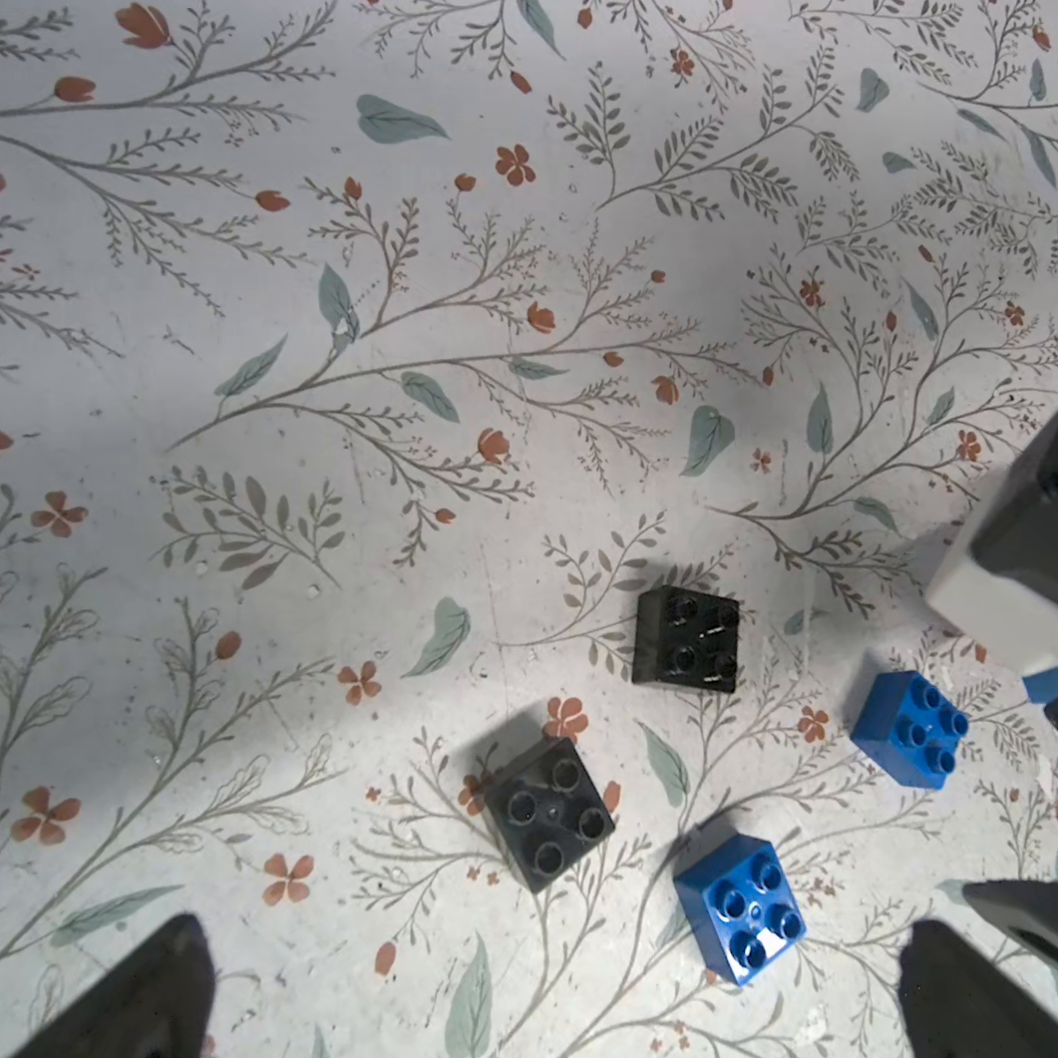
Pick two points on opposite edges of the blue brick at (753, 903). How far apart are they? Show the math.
True size ≈ 3.5 cm
Edges: (693, 930), (789, 888)
Size in the image = √((789 − 693)² + (930 − 888)²) = 105 px
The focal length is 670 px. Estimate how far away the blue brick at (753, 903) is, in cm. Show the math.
Distance = focal length × true size ÷ size in the image = 670 × 3.5 ÷ 105 = 22.3 cm
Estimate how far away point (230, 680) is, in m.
0.194
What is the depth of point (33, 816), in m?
0.172
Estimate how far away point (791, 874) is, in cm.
24.9
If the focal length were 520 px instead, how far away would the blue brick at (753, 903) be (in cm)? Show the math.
Distance = focal length × true size ÷ size in the image = 520 × 3.5 ÷ 105 = 17.3 cm
